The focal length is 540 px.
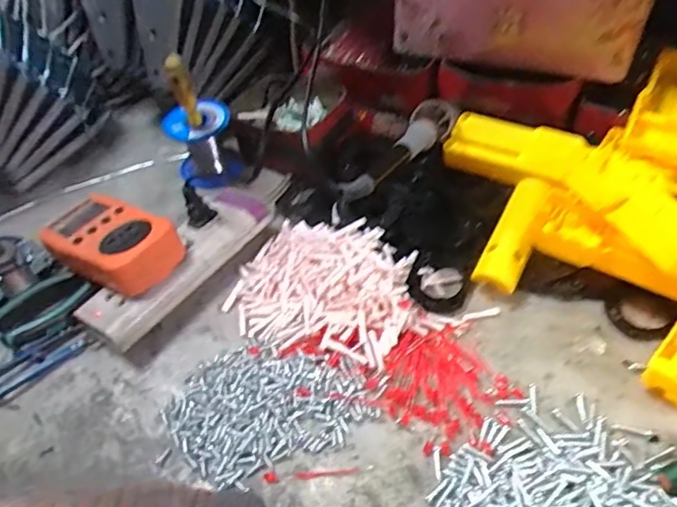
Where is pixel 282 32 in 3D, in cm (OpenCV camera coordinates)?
(-6.1, -23.7, 58.5)

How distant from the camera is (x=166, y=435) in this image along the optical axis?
0.379 metres

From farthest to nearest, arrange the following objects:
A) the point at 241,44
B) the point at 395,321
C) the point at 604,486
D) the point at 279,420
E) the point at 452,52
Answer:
the point at 241,44 → the point at 452,52 → the point at 395,321 → the point at 279,420 → the point at 604,486

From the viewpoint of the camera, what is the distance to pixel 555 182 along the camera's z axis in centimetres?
43.4

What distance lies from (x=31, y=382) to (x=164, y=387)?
4.04 inches

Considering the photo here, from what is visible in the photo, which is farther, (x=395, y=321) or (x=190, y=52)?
(x=190, y=52)

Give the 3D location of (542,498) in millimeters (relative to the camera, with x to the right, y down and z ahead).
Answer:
(122, 147, 326)

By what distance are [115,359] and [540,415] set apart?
0.315 metres

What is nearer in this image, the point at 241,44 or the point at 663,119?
the point at 663,119

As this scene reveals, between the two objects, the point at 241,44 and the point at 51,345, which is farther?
the point at 241,44

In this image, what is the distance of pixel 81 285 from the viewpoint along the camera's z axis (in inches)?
17.81

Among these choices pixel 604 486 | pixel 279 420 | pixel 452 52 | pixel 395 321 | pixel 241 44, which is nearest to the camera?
pixel 604 486

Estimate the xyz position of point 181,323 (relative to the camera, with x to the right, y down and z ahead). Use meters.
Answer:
(-0.127, 0.056, 0.440)

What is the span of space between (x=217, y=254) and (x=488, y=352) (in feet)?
0.760

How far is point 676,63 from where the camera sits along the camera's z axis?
1.536 ft

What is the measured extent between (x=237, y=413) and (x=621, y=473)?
0.824 feet

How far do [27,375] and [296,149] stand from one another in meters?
0.291

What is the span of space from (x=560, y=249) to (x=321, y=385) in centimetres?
20.9

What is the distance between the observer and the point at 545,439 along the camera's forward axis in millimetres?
358

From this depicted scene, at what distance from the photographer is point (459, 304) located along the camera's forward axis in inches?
17.17

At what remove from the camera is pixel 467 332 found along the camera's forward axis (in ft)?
1.370

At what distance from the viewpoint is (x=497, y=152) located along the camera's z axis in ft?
1.527

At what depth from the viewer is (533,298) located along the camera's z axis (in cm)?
43.6
